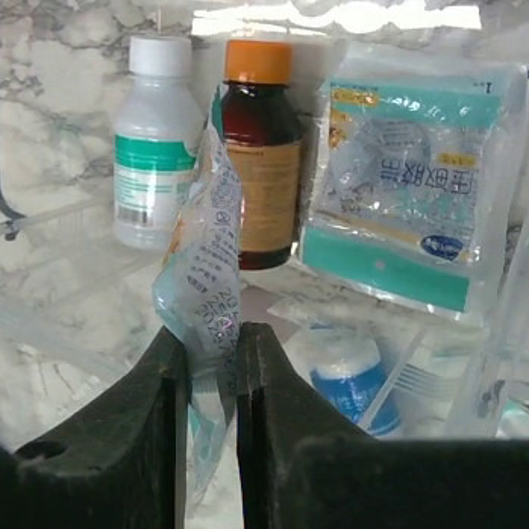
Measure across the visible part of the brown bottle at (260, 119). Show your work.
Physical size ≈ 9.9 cm
Edge pixels: (252, 39), (277, 263)
Size in pixels = √((277 − 252)² + (263 − 39)²) = 225 px
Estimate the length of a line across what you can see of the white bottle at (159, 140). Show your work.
Physical size ≈ 9.9 cm
Edge pixels: (159, 37), (159, 249)
Size in pixels = 249 − 37 = 212 px
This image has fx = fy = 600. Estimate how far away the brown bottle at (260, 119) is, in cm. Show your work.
Distance from the camera = focal length × physical size / size in pixels = 600 × 9.9 / 225 = 26.4 cm
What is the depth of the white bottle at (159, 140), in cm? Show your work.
Distance from the camera = focal length × physical size / size in pixels = 600 × 9.9 / 212 = 28.0 cm
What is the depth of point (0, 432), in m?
0.50
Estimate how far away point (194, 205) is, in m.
0.14
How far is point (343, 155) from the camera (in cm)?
24.5
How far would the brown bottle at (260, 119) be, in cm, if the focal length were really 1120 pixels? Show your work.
Distance from the camera = focal length × physical size / size in pixels = 1120 × 9.9 / 225 = 49.3 cm
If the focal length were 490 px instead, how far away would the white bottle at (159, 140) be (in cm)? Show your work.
Distance from the camera = focal length × physical size / size in pixels = 490 × 9.9 / 212 = 22.9 cm
